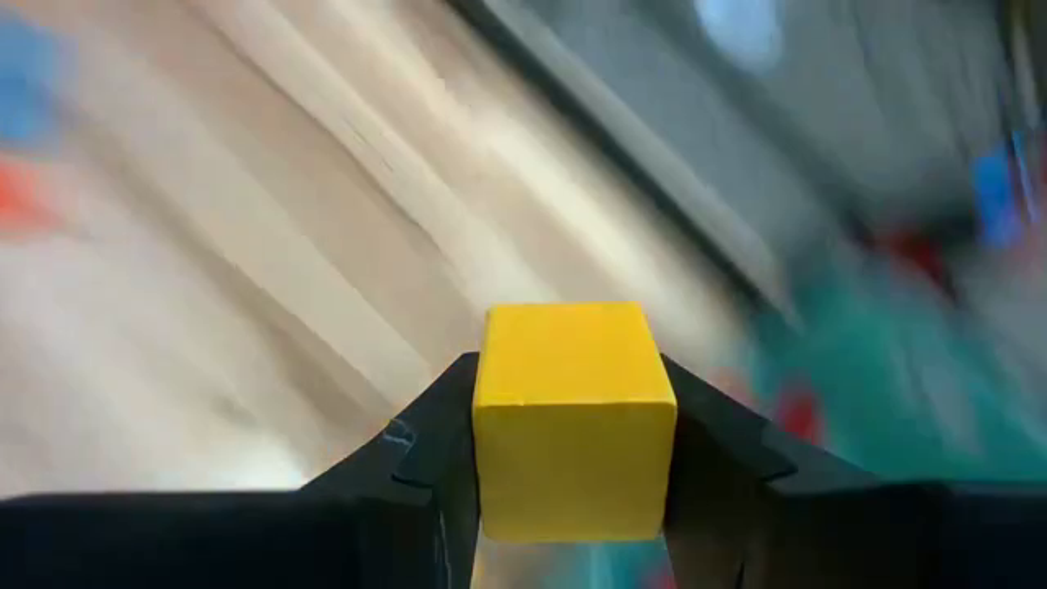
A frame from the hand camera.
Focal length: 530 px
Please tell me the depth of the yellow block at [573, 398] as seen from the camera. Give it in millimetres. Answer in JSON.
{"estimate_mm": 75}
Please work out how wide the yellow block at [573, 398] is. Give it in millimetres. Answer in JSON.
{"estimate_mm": 29}
